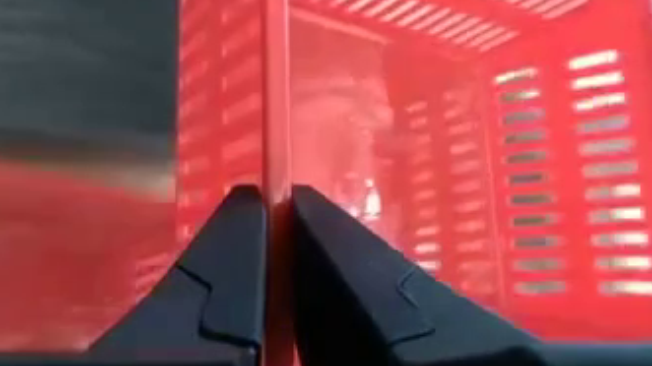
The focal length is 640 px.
<question>The red rectangular basket at pixel (448, 117) — depth?
(a) 22.6 cm
(b) 14.0 cm
(c) 36.3 cm</question>
<answer>(a)</answer>
<question>How much extra depth does pixel (28, 97) have over pixel (284, 126)?
(a) 30.8 cm
(b) 7.3 cm
(c) 19.1 cm
(d) 11.8 cm</question>
<answer>(c)</answer>
<question>depth from camera for pixel (28, 50)
(a) 30.0 cm
(b) 16.8 cm
(c) 53.4 cm</question>
<answer>(a)</answer>
<question>Checking: how far is pixel (26, 20) from my camera right now?
(a) 47.0 cm
(b) 73.5 cm
(c) 19.2 cm
(d) 30.1 cm</question>
<answer>(d)</answer>
<question>What's the range from the camera to pixel (357, 126)?
(a) 20.1 cm
(b) 14.1 cm
(c) 9.8 cm</question>
<answer>(a)</answer>
<question>Is pixel (211, 180) at less than 7.3 cm from the camera?
(a) No
(b) Yes</question>
<answer>(a)</answer>
<question>Would you say pixel (560, 58) sits under 10 cm away from the camera?
(a) No
(b) Yes</question>
<answer>(a)</answer>
